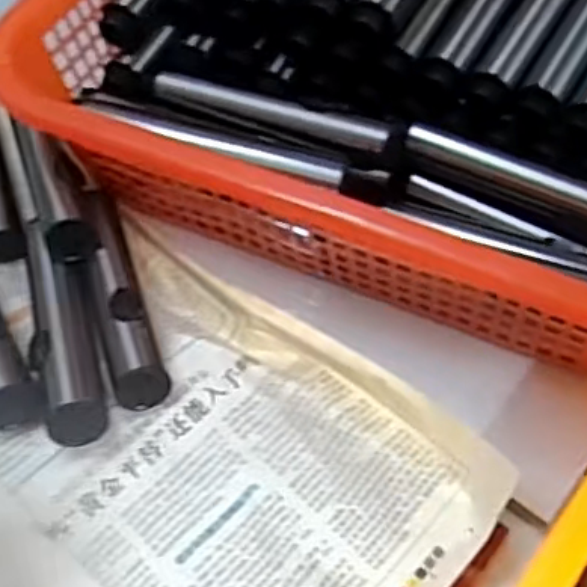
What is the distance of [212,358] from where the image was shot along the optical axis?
0.426m

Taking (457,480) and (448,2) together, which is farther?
(448,2)

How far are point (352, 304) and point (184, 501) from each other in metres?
0.143

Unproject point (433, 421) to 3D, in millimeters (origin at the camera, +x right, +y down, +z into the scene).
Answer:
(63, 57, 390)

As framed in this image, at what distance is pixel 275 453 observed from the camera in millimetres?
405

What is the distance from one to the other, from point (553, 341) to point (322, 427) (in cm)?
11.8

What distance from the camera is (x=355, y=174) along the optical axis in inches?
18.99

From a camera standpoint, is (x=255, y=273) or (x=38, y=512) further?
(x=255, y=273)

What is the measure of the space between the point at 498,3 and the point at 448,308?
0.189 meters

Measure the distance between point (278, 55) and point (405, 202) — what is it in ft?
0.370

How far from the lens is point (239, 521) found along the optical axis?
1.293 ft

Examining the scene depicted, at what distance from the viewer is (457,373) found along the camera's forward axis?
0.455 m

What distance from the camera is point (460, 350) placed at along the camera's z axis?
1.506 feet

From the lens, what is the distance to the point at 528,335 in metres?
0.420

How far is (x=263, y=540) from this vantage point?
1.278 feet

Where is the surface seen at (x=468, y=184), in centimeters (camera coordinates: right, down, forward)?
(9.6, -5.9, 47.2)

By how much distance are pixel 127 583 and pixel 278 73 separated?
284 mm

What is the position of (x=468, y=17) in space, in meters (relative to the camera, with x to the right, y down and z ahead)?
(0.099, -0.156, 0.488)

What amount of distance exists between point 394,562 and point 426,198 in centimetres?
19.9

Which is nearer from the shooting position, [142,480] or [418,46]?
[142,480]

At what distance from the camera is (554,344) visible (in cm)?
41.6
